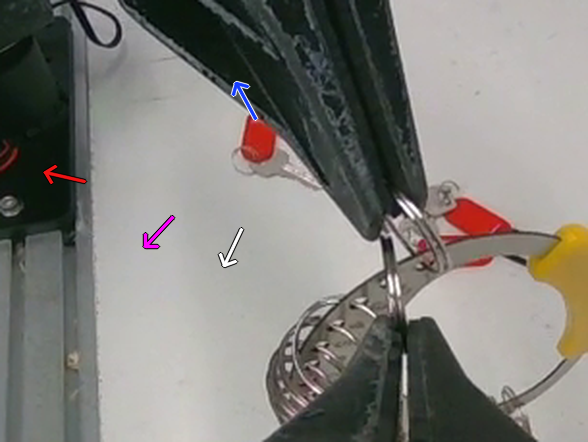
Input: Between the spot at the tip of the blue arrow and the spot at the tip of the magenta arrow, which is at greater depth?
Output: spot at the tip of the magenta arrow
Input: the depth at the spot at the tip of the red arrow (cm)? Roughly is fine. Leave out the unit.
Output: 51
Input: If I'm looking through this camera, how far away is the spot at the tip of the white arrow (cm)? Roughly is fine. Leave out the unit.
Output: 46
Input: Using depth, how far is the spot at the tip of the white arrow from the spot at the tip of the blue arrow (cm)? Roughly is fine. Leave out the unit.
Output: 32
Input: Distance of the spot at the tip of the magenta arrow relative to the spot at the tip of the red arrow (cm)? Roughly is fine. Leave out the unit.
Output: 9
